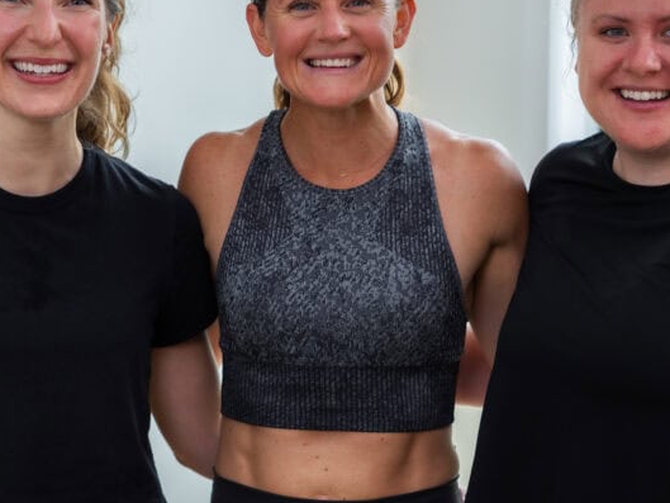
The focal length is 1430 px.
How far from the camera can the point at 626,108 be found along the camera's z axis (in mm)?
1544

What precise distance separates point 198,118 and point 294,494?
3.73 feet

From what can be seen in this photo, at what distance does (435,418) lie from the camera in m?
1.83

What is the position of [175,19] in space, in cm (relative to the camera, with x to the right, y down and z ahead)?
(-30, -44, 268)

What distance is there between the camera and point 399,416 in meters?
1.80

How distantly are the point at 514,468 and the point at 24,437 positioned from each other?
56cm

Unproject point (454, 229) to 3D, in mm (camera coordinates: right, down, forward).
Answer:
(152, -27, 1824)

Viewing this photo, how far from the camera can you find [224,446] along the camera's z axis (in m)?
1.87

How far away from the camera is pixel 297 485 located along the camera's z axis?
179 centimetres

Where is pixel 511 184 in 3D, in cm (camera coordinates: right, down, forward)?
(23, -9, 184)

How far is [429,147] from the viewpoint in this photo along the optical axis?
188cm

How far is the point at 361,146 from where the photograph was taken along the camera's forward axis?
6.08 ft

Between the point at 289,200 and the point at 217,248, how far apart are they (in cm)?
11

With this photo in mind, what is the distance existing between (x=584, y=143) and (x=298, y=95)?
362 mm

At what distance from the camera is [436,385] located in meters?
1.83

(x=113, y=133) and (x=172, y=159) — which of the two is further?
(x=172, y=159)

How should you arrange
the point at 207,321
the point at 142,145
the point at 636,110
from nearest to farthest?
the point at 636,110 → the point at 207,321 → the point at 142,145

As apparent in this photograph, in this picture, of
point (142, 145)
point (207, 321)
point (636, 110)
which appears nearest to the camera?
point (636, 110)

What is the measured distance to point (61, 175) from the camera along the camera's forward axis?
1.65 meters

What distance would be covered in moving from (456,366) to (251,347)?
0.90 ft

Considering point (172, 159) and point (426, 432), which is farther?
point (172, 159)

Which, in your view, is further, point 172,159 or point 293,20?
point 172,159

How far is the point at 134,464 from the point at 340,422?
278mm
